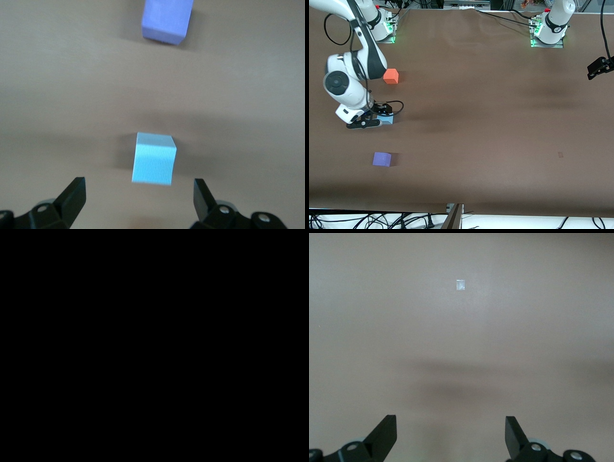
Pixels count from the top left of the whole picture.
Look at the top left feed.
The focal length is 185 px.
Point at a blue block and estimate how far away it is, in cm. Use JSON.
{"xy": [153, 159], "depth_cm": 26.7}
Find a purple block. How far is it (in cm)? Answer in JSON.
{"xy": [167, 19], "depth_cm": 23.5}
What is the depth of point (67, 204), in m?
0.118
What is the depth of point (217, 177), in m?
0.349
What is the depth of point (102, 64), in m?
0.296
